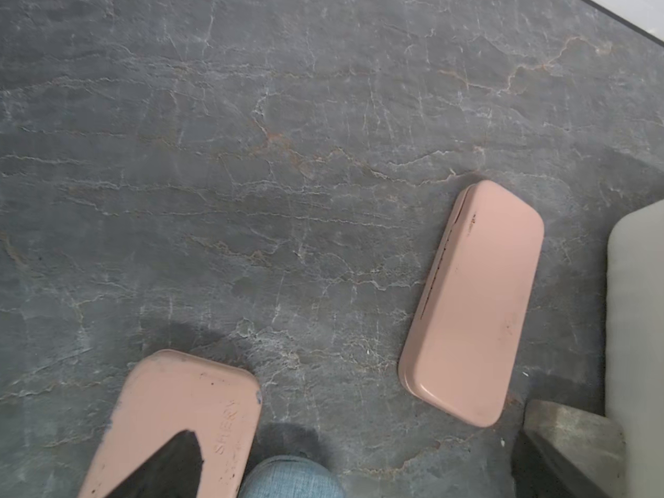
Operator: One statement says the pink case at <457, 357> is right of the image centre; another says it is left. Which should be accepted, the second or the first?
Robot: The first
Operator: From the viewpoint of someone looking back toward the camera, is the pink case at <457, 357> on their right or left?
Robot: Left
